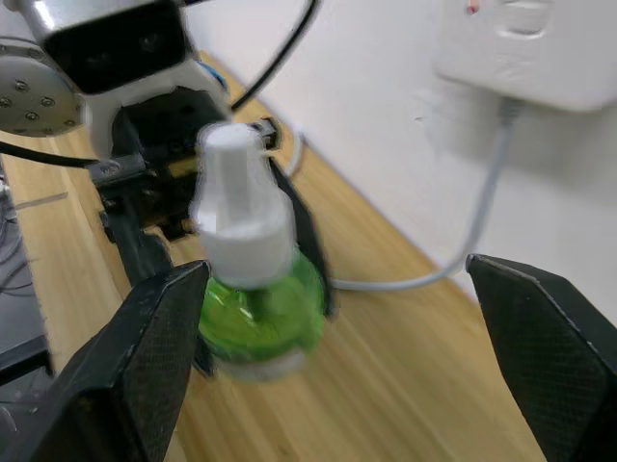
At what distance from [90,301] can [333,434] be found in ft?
0.74

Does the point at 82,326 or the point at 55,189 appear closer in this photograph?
the point at 82,326

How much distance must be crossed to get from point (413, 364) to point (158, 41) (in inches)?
10.79

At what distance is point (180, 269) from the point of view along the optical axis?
0.09 meters

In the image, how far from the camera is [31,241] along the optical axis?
1.177 feet

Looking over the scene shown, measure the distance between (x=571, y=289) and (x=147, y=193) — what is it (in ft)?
0.45

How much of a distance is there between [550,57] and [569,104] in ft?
0.07

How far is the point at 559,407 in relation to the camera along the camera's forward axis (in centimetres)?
6.7

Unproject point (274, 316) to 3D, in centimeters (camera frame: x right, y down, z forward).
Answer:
(-1.1, 2.7, 11.6)

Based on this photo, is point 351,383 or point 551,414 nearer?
point 551,414

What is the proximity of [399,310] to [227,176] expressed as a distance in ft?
0.87

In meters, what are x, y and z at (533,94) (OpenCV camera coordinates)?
(0.108, -0.064, 0.180)

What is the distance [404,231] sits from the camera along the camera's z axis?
37.6cm

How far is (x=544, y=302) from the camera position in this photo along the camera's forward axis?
70mm

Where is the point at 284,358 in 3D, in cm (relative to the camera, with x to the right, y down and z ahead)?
(-0.8, 4.2, 12.3)

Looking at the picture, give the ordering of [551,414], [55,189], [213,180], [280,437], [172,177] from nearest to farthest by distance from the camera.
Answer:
[551,414] < [213,180] < [172,177] < [280,437] < [55,189]

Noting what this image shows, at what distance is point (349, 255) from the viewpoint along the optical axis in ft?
1.18

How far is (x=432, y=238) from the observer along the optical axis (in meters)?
0.35

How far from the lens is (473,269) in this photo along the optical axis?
0.328 feet

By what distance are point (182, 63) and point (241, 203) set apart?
0.08 meters

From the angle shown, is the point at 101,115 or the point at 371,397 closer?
the point at 101,115

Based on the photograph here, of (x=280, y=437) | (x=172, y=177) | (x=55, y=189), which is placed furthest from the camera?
(x=55, y=189)

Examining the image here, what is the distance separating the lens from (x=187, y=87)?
0.16m
